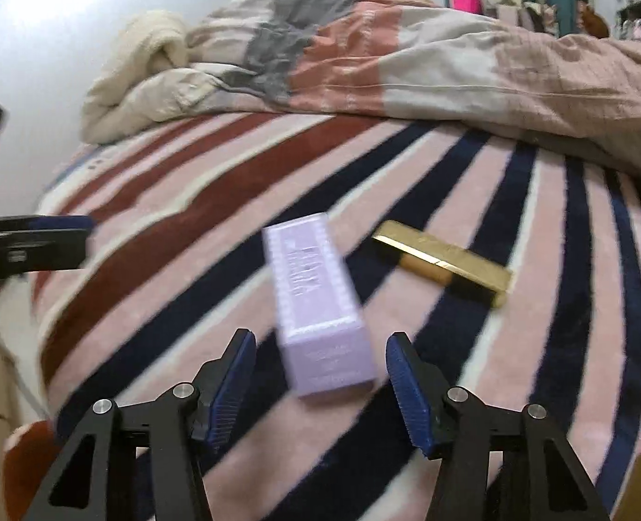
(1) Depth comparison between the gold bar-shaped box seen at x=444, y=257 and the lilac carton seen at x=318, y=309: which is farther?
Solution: gold bar-shaped box
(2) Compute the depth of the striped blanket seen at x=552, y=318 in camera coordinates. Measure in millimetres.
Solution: 130
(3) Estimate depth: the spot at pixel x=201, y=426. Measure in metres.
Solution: 0.062
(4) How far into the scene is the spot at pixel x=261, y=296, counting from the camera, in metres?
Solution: 0.173
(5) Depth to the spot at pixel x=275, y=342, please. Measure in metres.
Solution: 0.151
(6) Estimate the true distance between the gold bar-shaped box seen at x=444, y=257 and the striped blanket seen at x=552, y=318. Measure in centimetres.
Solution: 8.2
